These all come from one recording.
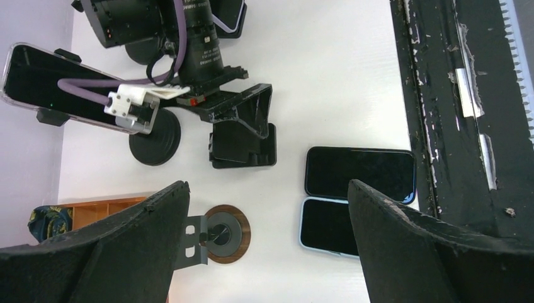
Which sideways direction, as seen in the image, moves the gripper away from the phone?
left
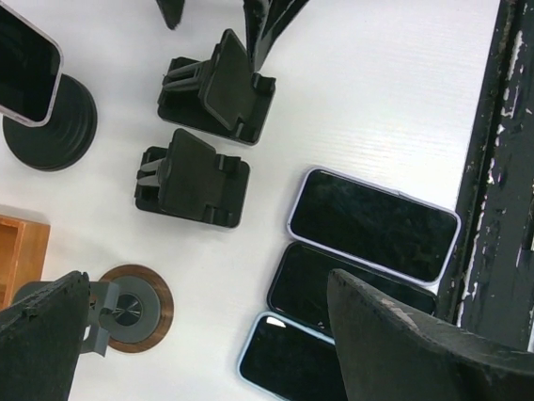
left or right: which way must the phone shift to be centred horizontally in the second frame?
left
